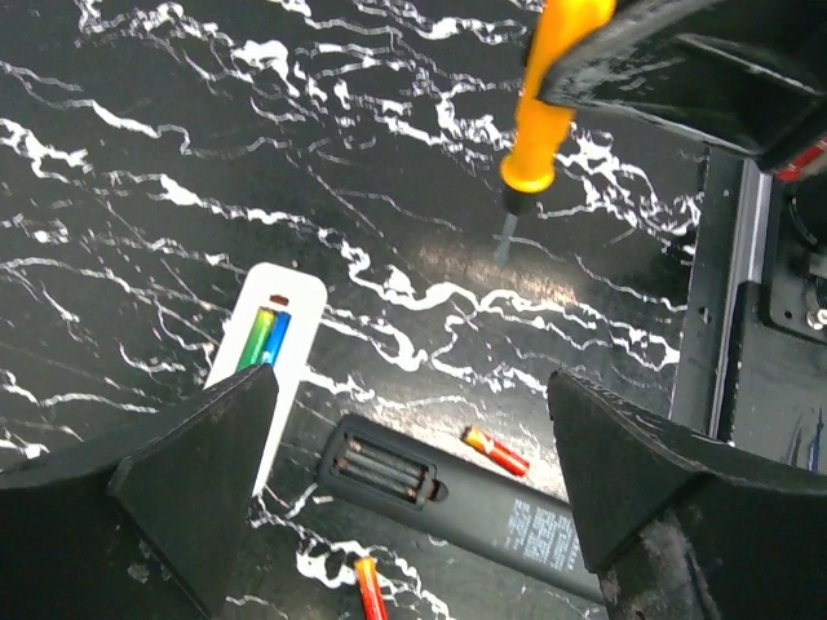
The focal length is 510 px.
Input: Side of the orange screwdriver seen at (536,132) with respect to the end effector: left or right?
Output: Horizontally, the orange screwdriver seen at (536,132) is offset from the gripper to the right.
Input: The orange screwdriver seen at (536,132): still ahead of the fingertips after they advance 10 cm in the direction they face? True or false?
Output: False.
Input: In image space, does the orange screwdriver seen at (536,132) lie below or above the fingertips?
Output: In the photo, the orange screwdriver seen at (536,132) is above the fingertips.
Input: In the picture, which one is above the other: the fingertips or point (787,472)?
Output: In the picture, the fingertips are above point (787,472).
